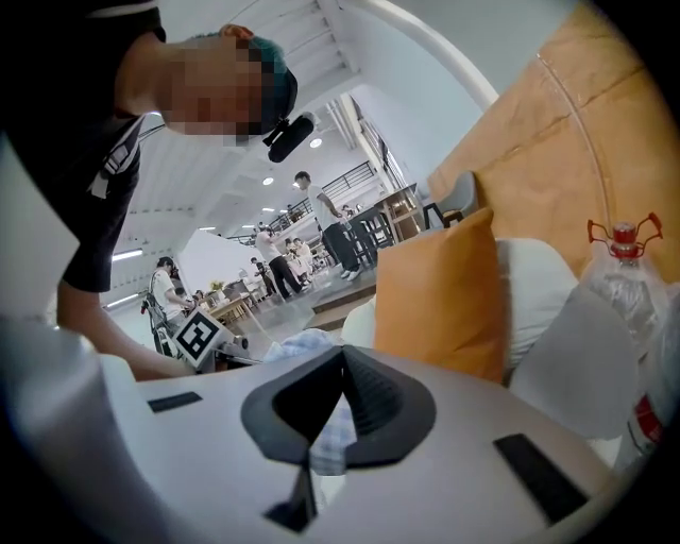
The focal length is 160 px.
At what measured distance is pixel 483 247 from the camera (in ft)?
0.914

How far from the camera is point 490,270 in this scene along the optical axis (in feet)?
0.882

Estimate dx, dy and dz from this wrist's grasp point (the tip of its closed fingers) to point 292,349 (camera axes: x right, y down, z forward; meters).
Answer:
(-0.062, 0.064, 0.101)

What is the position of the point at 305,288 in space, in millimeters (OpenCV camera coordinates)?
(-747, 439, 3254)

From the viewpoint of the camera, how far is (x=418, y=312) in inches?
12.90

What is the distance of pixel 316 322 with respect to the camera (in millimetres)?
1764

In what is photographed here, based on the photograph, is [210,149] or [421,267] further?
[210,149]

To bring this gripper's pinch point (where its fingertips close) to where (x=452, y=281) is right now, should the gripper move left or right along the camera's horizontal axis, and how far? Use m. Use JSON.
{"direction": "right", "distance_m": 0.233}

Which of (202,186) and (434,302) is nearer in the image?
(434,302)

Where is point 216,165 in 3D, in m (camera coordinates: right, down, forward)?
(-2.087, -1.707, 1.978)

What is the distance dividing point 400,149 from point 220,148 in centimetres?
274.7

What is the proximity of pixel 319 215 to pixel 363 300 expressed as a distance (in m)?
1.222

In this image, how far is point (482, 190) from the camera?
75.3 cm

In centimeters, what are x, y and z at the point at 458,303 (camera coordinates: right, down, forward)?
(23.3, 7.1, 27.1)

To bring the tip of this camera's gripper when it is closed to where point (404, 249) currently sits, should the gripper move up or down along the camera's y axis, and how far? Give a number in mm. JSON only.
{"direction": "up", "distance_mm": 104}

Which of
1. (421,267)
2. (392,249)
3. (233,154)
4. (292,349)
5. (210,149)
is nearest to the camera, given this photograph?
(292,349)

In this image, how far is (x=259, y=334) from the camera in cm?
273.8

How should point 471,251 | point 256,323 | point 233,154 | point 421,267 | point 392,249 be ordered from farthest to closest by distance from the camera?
1. point 256,323
2. point 233,154
3. point 392,249
4. point 421,267
5. point 471,251

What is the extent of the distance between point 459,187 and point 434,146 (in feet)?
1.806

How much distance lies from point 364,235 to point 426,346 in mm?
2218

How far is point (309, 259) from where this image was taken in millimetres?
4099

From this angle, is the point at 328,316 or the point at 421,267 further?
the point at 328,316

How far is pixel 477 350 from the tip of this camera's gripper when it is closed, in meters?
0.321

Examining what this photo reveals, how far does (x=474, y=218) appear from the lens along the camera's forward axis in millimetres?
302

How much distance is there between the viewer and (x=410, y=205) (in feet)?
9.054

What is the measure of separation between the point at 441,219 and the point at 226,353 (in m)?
1.526

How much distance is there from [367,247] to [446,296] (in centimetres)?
217.4
